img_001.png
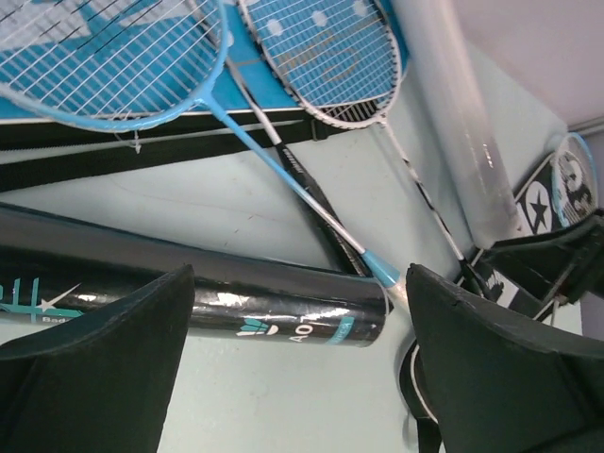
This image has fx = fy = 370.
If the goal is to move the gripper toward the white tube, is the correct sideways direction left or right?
right
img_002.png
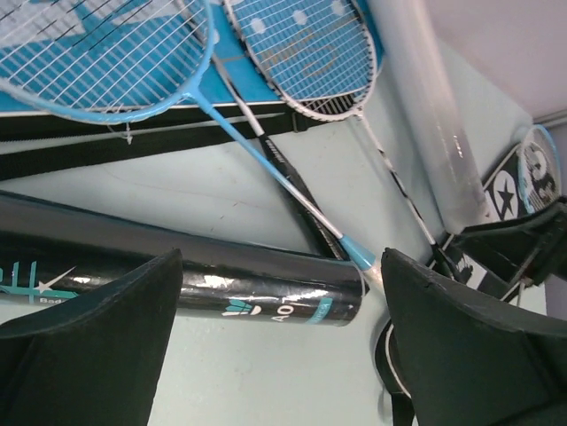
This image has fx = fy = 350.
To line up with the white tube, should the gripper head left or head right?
right
